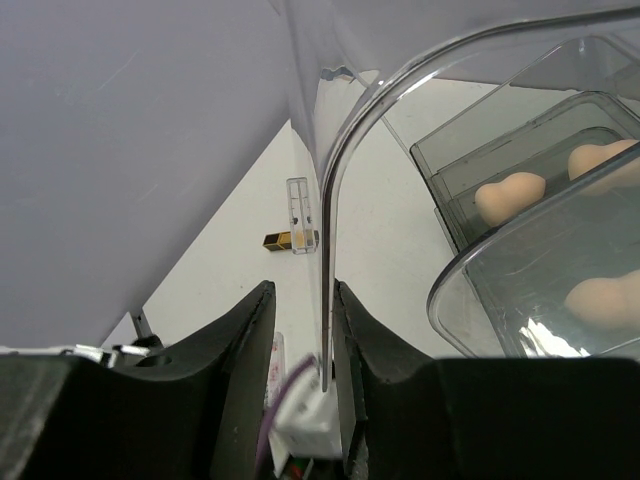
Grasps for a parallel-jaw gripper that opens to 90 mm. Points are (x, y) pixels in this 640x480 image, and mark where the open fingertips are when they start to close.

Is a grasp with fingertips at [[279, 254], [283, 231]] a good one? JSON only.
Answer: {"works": true}

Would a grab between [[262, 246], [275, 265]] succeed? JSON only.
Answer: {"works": false, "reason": "slips"}

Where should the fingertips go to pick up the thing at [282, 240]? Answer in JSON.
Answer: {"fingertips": [[275, 261], [282, 226]]}

